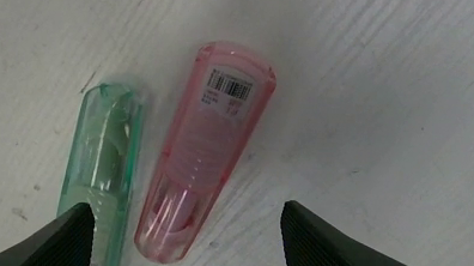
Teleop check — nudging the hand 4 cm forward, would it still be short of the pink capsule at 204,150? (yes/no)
No
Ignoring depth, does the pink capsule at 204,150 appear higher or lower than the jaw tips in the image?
The pink capsule at 204,150 is higher in the image.
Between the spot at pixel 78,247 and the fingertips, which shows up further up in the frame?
The fingertips are further up in the frame.
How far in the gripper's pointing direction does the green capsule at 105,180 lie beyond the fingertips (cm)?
Around 1.4 cm to go.
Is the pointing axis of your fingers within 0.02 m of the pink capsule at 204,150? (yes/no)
Yes
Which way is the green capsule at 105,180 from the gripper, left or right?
It's left for the green capsule at 105,180.
